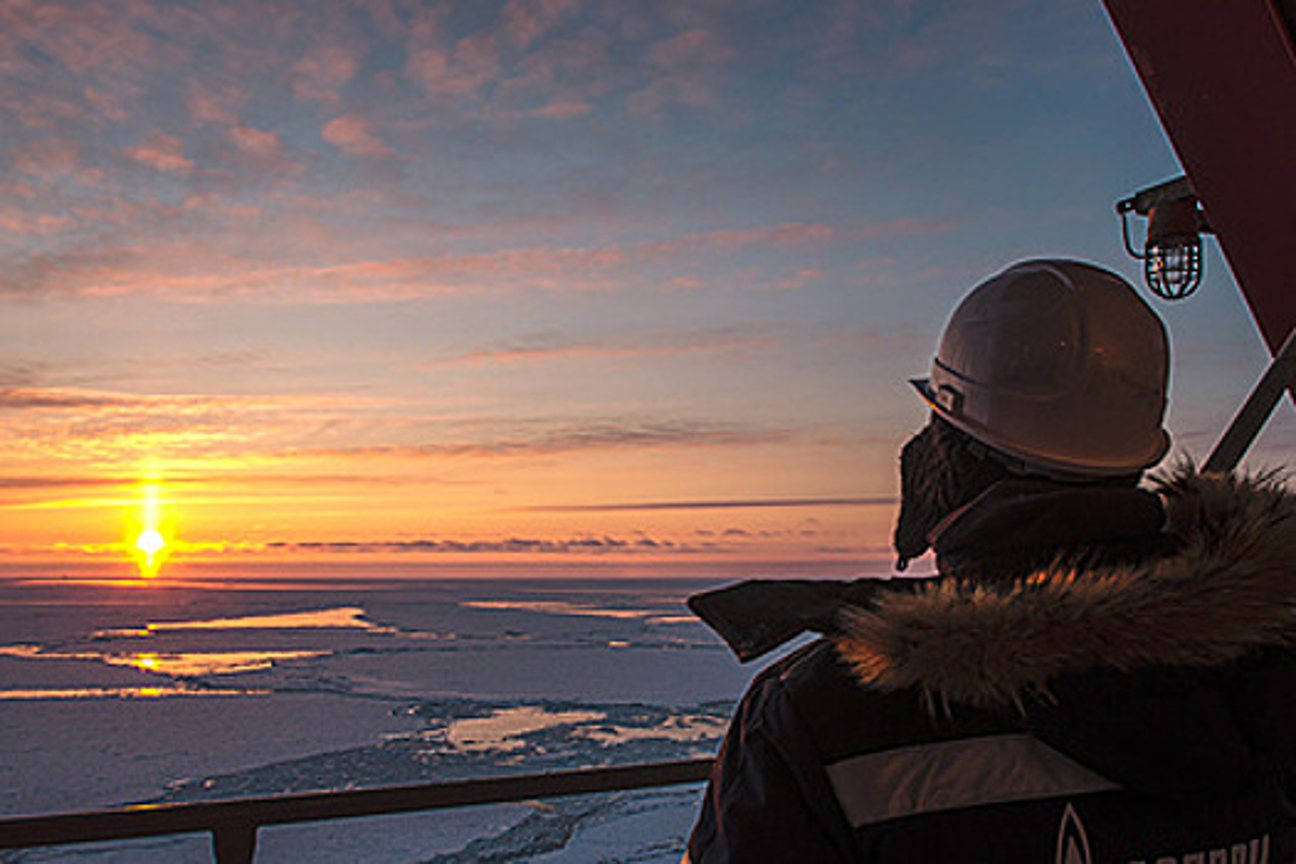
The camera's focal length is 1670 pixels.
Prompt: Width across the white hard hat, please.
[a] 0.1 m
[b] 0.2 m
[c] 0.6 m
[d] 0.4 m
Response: [b] 0.2 m

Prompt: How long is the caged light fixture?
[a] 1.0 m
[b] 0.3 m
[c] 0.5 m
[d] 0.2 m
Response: [b] 0.3 m

